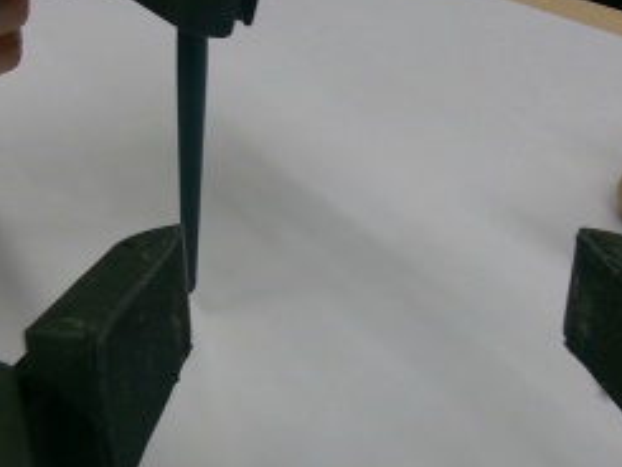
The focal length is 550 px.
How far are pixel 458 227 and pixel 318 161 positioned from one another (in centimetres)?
8.1

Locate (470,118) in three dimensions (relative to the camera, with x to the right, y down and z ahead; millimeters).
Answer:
(91, -66, 311)

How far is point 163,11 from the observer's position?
125 mm

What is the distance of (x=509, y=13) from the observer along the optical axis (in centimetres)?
41.9

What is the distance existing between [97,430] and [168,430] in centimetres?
12.1

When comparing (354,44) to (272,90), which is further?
(354,44)

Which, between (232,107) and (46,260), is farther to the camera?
(232,107)

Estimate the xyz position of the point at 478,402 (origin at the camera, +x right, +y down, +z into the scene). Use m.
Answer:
(0.056, 0.056, 0.182)

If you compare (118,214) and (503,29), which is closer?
(118,214)

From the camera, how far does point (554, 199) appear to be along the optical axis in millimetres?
257

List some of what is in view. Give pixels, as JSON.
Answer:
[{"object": "dark brush handle", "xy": [191, 140]}]

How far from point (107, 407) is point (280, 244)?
0.174 m

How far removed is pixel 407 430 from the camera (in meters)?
0.176

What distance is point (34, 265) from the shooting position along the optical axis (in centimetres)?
23.7

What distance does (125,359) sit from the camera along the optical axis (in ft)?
0.236

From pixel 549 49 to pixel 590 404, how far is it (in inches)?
10.85

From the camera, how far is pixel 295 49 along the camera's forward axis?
0.381 m

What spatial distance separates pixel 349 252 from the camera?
0.774 ft
